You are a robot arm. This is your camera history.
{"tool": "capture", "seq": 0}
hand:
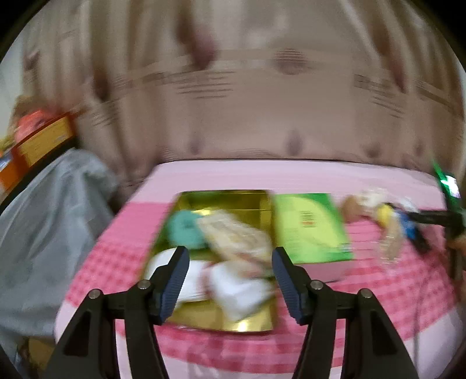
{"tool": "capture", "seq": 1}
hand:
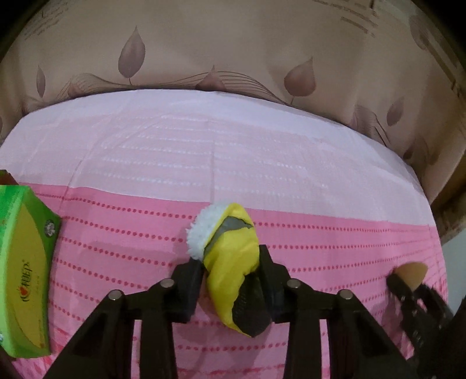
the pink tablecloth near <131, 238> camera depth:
114mm.
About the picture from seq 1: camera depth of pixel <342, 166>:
199mm.
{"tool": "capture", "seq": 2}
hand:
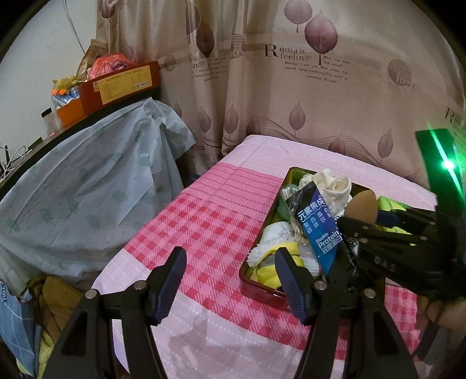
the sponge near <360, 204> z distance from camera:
151mm.
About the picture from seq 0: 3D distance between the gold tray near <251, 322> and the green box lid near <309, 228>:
137mm.
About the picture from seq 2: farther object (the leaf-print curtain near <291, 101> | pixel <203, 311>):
The leaf-print curtain near <291, 101>.
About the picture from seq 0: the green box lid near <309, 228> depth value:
207mm.
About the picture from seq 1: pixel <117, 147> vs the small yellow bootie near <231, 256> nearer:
The small yellow bootie near <231, 256>.
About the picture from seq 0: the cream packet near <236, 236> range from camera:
228mm.
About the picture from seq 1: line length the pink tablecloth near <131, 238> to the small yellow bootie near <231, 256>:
75mm.
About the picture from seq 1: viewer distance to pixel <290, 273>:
120mm.
